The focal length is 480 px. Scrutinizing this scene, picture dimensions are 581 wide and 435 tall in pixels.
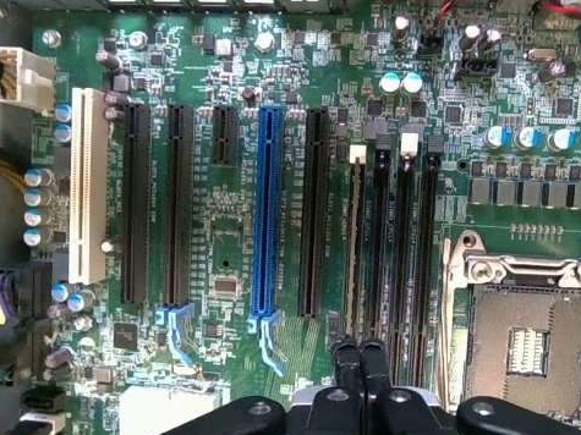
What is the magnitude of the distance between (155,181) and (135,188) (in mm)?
10

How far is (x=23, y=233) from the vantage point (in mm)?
234

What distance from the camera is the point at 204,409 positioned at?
8.76 inches

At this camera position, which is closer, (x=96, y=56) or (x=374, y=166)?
(x=374, y=166)

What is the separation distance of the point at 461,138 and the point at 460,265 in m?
0.055

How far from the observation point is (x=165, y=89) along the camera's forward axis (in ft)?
0.729

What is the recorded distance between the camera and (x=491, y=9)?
19.8 cm

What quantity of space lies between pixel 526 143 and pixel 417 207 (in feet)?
0.167

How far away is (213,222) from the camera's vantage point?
0.728 ft

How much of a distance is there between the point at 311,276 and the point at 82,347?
11.7 cm

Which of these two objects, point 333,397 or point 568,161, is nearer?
point 333,397

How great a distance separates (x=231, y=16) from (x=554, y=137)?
147 millimetres

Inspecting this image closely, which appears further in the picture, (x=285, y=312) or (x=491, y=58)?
(x=285, y=312)

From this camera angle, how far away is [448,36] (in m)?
0.201

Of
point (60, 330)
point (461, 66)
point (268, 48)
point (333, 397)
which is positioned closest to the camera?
point (333, 397)

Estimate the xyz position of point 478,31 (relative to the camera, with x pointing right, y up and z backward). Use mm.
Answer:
(76, 75, -189)

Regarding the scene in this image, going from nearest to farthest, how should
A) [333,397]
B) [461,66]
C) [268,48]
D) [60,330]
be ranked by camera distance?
[333,397] < [461,66] < [268,48] < [60,330]

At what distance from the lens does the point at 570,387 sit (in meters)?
0.199

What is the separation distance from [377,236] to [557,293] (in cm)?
8.1

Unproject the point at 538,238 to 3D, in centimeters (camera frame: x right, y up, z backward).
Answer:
(10.6, -0.9, -19.9)

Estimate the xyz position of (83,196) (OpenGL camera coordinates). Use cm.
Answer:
(-9.0, 0.9, -21.5)

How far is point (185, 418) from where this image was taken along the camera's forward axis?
0.733 ft

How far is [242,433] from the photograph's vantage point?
0.310 ft
